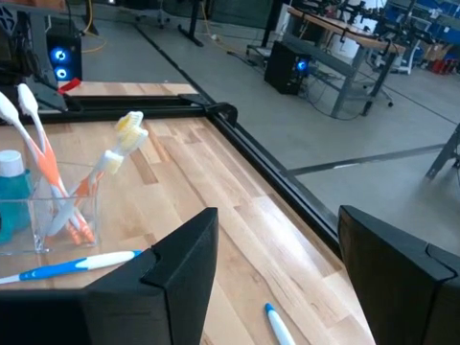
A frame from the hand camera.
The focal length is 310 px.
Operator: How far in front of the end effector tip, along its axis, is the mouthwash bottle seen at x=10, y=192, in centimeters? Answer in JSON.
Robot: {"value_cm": 19}
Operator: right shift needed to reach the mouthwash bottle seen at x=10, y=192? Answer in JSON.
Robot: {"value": false}
